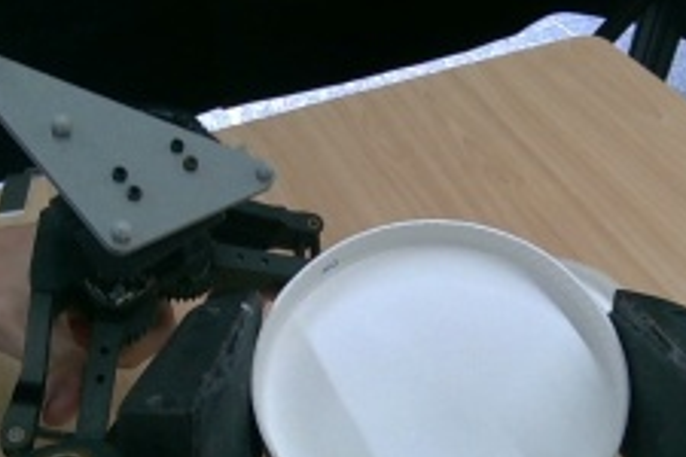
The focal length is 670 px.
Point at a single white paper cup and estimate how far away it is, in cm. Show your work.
Pixel: (437, 394)
Opposite edges: (266, 443), (620, 443)
Size in the image = 620 - 266 = 354 px
Actual size ~ 4.3 cm
Depth = focal length * actual size / size in the image = 670 * 4.3 / 354 = 8.1 cm
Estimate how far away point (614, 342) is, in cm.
8.8
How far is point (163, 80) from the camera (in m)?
1.28
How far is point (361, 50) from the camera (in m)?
1.41
